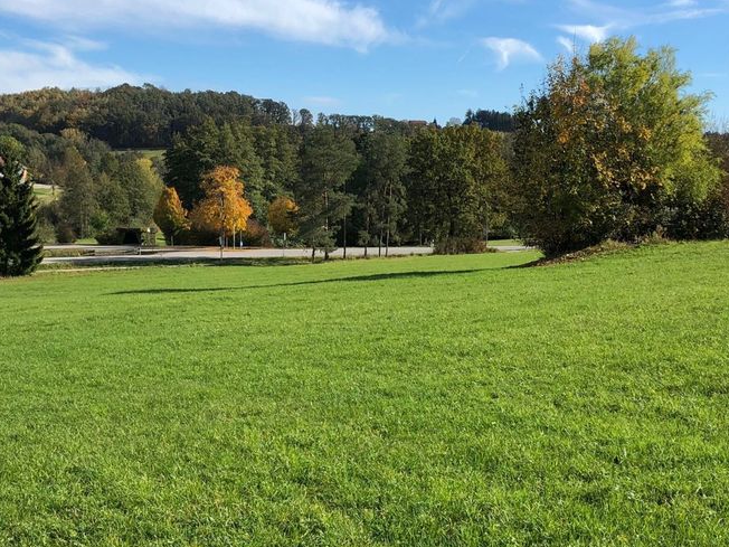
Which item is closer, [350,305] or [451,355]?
[451,355]

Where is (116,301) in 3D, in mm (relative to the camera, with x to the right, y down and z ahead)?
(-8708, 987, 22039)

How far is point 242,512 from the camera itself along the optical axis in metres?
4.59

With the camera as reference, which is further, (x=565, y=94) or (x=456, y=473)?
(x=565, y=94)

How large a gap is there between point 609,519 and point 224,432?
11.9 feet

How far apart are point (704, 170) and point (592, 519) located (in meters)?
24.0

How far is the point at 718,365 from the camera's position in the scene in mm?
7236

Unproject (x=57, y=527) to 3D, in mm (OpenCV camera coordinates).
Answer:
(-2205, 1825, 4500)

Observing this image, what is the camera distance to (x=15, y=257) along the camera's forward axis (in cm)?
4384

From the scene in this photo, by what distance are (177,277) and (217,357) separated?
3156 centimetres

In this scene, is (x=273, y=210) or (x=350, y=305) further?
(x=273, y=210)

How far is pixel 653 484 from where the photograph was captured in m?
4.72

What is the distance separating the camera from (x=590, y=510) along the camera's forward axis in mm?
4386

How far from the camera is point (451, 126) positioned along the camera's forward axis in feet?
209

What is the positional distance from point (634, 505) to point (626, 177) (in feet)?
66.9

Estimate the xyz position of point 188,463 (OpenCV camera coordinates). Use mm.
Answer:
(-1560, 1679, 5630)

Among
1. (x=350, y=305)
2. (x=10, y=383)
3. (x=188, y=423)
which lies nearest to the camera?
(x=188, y=423)

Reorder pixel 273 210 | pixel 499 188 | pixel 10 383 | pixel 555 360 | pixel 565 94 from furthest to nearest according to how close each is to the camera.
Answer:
1. pixel 273 210
2. pixel 499 188
3. pixel 565 94
4. pixel 10 383
5. pixel 555 360

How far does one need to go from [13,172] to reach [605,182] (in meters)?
38.9

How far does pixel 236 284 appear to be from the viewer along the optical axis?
31.7 metres

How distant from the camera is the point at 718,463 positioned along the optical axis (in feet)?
16.4

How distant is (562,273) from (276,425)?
12439 mm

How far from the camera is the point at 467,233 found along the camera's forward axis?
61.4 metres
